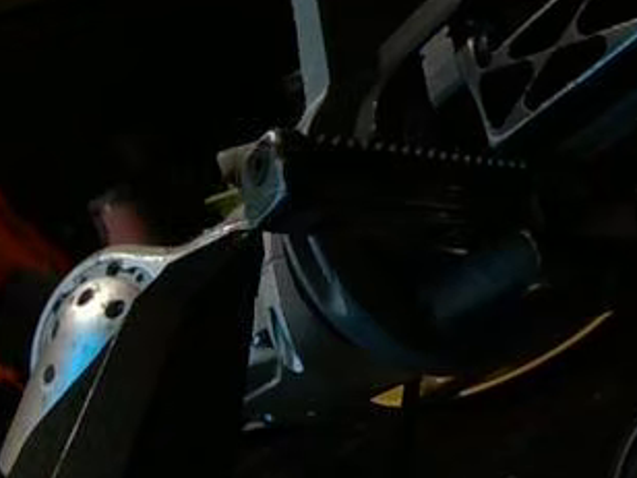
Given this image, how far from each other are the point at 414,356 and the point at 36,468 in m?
0.072

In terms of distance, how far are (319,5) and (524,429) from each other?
0.379m

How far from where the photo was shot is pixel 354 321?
0.134 m

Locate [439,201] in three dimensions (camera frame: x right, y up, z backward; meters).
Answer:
(0.015, 0.005, -0.102)

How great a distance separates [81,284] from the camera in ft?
0.810

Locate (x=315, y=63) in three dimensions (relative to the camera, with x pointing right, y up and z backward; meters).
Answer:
(-0.001, 0.030, -0.142)

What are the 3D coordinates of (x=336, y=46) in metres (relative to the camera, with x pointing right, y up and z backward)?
(0.003, 0.033, -0.140)

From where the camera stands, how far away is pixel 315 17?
14.7 centimetres

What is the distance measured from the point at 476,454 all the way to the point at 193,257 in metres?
0.410

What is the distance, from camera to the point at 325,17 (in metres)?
0.146

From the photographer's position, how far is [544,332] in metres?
0.135

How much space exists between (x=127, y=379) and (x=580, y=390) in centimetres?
44.1

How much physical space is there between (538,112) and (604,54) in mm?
13

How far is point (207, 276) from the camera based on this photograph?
9.3cm

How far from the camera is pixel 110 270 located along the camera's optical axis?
24.3cm

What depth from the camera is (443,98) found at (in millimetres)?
128

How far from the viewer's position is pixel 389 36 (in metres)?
0.151
